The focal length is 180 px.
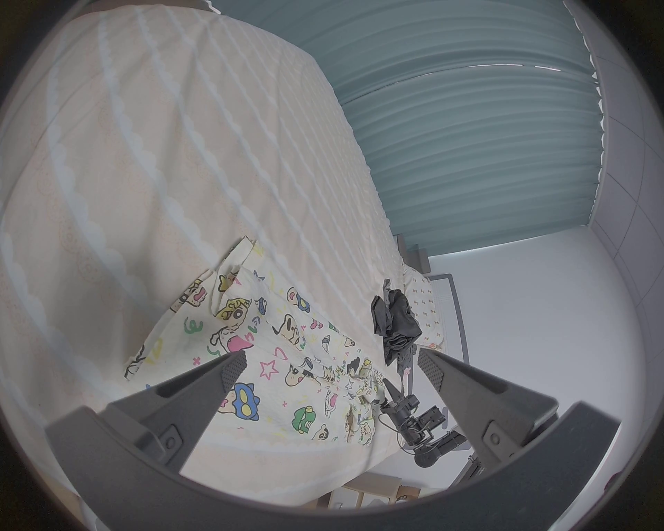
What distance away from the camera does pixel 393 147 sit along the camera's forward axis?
1.139 metres

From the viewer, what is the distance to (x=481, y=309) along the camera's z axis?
3.980 ft

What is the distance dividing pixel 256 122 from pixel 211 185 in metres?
0.176

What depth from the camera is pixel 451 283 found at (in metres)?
1.515

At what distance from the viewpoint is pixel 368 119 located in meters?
1.024

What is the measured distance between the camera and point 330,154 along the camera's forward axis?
52.1 cm

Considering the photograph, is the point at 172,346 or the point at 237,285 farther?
the point at 237,285

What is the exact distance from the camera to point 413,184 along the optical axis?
132.6cm

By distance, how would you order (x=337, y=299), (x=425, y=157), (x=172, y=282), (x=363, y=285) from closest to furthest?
(x=172, y=282)
(x=337, y=299)
(x=363, y=285)
(x=425, y=157)

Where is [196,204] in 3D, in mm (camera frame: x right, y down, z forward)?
(-141, -64, 156)

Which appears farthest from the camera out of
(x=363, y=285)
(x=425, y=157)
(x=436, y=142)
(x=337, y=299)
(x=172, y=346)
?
(x=425, y=157)

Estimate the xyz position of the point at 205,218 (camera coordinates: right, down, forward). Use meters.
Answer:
(-0.134, -0.050, 0.165)

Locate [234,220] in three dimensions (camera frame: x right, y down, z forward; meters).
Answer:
(-0.117, -0.055, 0.198)

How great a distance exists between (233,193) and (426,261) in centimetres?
196.9

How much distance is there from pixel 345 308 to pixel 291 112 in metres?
0.502

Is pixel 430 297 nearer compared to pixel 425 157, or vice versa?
pixel 425 157

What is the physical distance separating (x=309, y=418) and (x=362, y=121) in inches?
59.81

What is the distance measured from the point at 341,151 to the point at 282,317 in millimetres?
669

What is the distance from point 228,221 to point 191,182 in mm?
61

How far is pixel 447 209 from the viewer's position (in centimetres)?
140.3

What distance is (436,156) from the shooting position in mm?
1103

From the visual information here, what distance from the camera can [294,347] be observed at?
0.215 m

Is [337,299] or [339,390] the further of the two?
[337,299]
